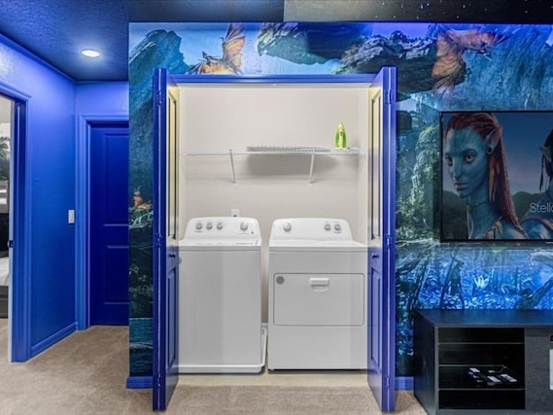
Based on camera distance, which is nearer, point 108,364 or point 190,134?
point 108,364

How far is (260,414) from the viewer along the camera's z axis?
88.9 inches

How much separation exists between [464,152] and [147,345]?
2.40 meters

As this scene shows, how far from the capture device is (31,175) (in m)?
3.04

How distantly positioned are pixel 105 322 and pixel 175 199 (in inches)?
79.1

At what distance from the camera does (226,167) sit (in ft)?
11.5

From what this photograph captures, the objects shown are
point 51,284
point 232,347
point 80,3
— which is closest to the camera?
point 80,3

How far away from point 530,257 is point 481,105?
1039 mm

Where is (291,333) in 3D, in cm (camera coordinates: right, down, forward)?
(10, 89, 277)

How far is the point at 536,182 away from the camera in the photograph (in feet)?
8.04

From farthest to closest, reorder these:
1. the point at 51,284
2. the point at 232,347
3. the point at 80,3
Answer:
the point at 51,284 > the point at 232,347 > the point at 80,3

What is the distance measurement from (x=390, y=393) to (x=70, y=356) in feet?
7.98

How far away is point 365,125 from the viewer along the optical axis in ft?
10.0

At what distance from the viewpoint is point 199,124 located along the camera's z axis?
3.51 metres

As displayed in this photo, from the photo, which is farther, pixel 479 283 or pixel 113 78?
pixel 113 78

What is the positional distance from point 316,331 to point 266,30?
2.08 meters

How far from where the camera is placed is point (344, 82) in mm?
2563

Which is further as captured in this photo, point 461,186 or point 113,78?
point 113,78

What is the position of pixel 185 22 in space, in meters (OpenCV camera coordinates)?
(-0.60, -1.21, 2.56)

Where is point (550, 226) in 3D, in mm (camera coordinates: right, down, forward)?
(1715, 122, 2455)

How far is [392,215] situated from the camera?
224 cm

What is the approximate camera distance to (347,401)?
2.42 meters

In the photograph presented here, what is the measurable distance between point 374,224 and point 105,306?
9.17 feet
